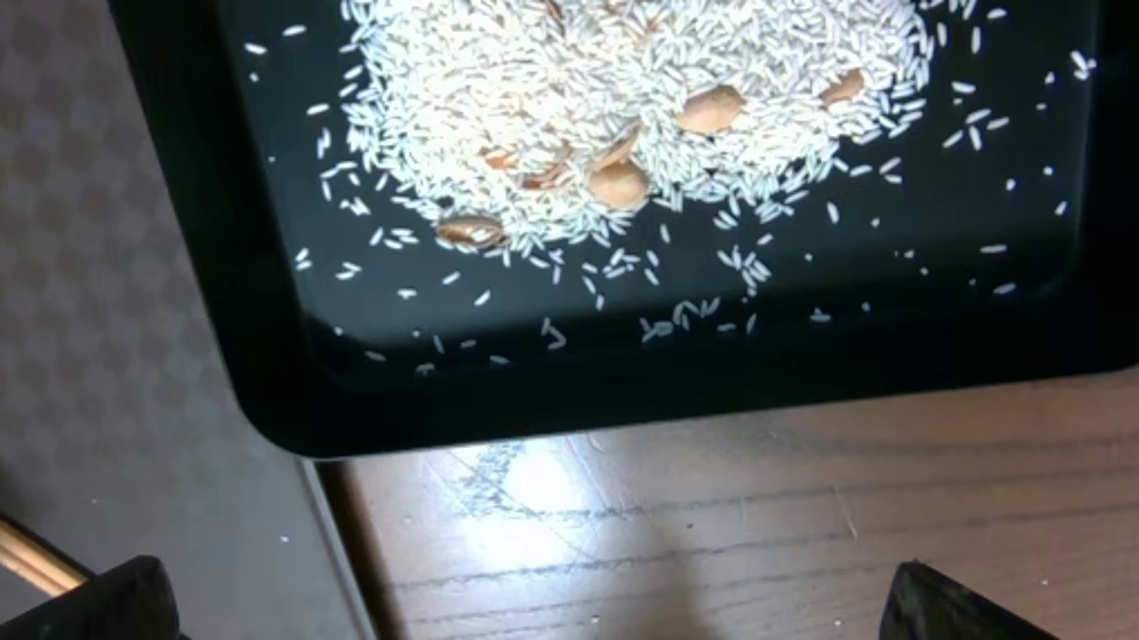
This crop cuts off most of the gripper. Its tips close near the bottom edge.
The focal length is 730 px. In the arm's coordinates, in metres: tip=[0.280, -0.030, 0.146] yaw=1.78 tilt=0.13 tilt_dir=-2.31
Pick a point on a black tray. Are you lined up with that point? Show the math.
Black tray: at (1115, 265)
Going straight down, the gripper lands at: (557, 315)
Error right in the picture: about 0.162 m
Error up in the picture: about 0.024 m
Picture right, in the arm's axes = (cos(yaw), sin(yaw)) = (cos(1.78), sin(1.78)) = (-0.208, 0.978)
Picture up, in the arm's axes = (-sin(yaw), cos(yaw)) = (-0.978, -0.208)
Move = error right * picture right + error up * picture up = 0.162 * (-0.208, 0.978) + 0.024 * (-0.978, -0.208) = (-0.057, 0.153) m
New position = tip + move = (0.280, -0.030) + (-0.057, 0.153) = (0.223, 0.123) m
Length of the move = sqrt((-0.057)^2 + 0.153^2) = 0.163 m
Lined up (within 0.02 m)? 0.163 >= 0.02, so no
